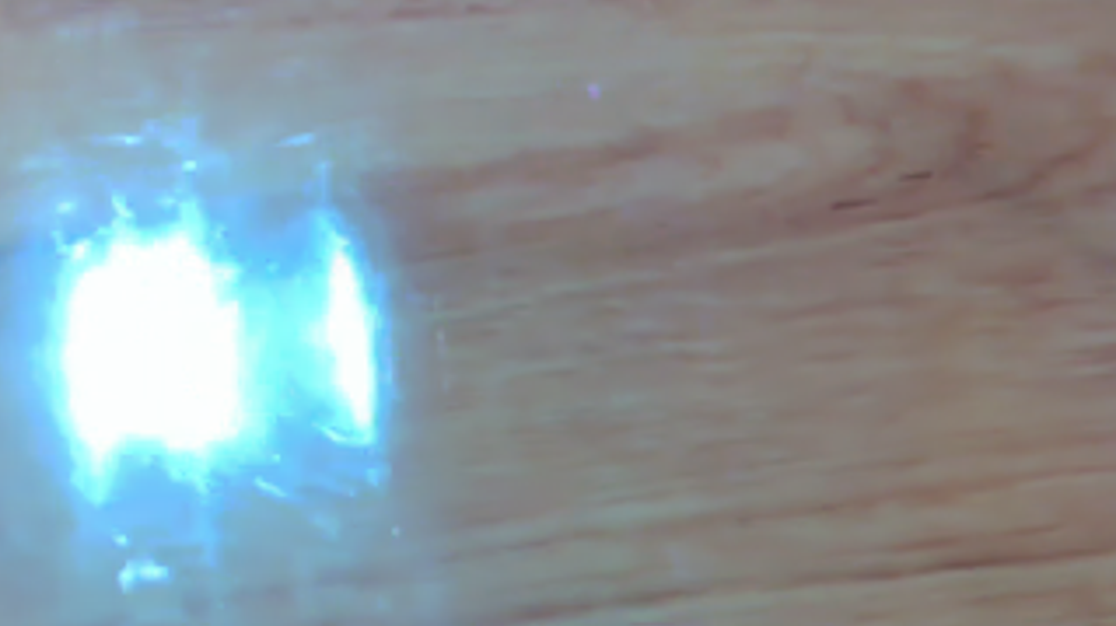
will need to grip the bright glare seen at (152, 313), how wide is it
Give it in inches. I'd put it at 1.2 inches.
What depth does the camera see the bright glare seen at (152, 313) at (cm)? Looks like 26.4 centimeters.
